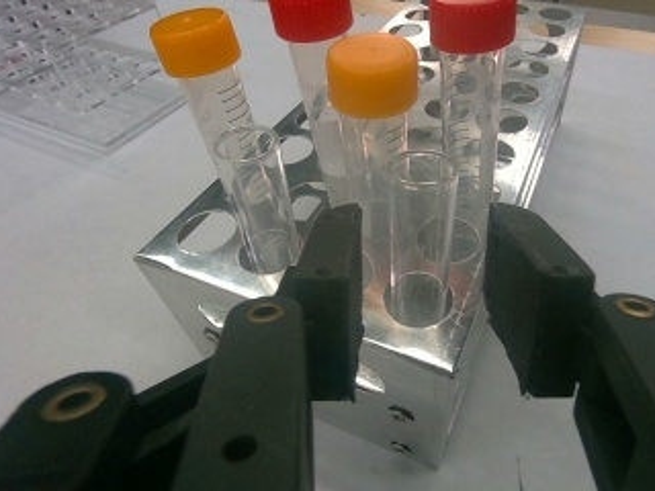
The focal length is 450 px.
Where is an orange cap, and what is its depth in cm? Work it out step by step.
Location: (193, 35)
Edge pixels: (159, 55), (232, 30)
Size in pixels = sqrt((232 - 159)^2 + (55 - 30)^2) = 77 px
Physical size: about 2.0 cm
Distance from the camera = focal length * physical size / size in pixels = 450 * 2.0 / 77 = 11.7 cm
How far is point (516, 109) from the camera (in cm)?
18.2
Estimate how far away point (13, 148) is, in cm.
30.8
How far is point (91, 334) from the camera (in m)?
0.202
